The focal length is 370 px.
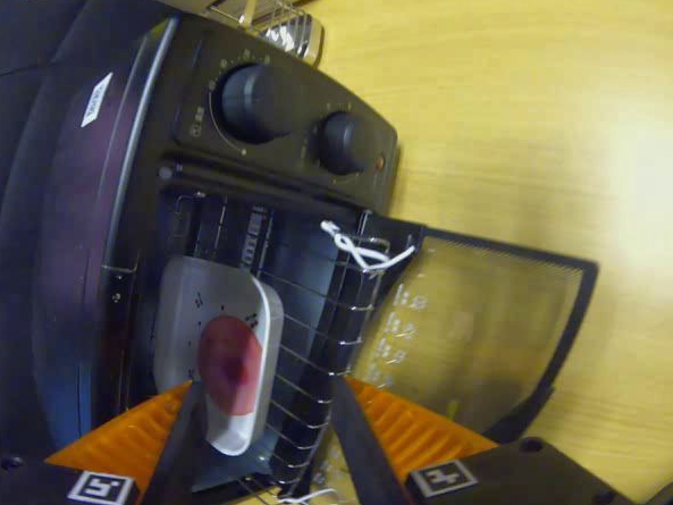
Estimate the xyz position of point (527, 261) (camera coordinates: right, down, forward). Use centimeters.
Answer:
(12.5, 0.9, 21.3)

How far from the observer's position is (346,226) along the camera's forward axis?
21.0cm

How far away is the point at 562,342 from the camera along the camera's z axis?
19.3 cm

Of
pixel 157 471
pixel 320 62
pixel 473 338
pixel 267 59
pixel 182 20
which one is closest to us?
pixel 157 471

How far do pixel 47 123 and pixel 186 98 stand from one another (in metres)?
0.493

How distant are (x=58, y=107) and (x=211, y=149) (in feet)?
1.679

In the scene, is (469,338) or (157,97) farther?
(469,338)

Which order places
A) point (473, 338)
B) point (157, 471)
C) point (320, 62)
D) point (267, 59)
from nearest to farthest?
point (157, 471) < point (267, 59) < point (473, 338) < point (320, 62)

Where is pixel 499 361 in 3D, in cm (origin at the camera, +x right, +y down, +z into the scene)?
(10.9, 8.1, 21.1)

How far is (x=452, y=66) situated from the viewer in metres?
0.254

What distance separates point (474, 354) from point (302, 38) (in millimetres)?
355

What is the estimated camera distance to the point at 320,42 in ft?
1.073

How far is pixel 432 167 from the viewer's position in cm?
25.4

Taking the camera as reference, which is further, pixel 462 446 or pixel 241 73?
pixel 241 73

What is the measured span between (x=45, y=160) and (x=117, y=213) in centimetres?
48.1

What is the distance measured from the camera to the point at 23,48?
318 mm

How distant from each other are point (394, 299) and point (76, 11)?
2.350ft

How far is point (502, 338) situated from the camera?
0.699 ft

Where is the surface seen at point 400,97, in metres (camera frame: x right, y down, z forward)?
(0.058, -0.144, 0.274)

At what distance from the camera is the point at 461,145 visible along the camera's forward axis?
0.805ft

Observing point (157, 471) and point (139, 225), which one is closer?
point (157, 471)

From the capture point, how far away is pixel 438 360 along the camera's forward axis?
0.757 feet

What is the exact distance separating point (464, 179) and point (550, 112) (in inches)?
3.72
